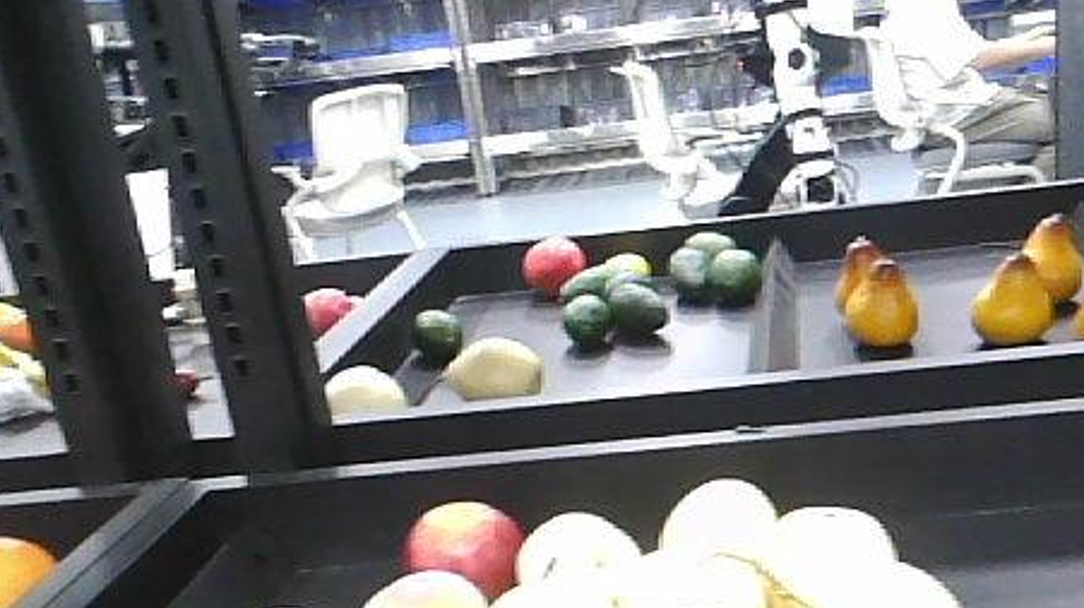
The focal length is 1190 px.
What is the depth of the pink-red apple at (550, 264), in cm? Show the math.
True span ≈ 7.9 cm
Opposite edges: (529, 284), (573, 243)
Span in the image = √((573 − 529)² + (284 − 243)²) = 60 px
Depth = focal length × true span ÷ span in the image = 1190 × 7.9 ÷ 60 = 156.7 cm
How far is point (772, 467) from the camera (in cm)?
83.5
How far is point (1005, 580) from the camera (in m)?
0.739
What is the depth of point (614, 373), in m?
1.233
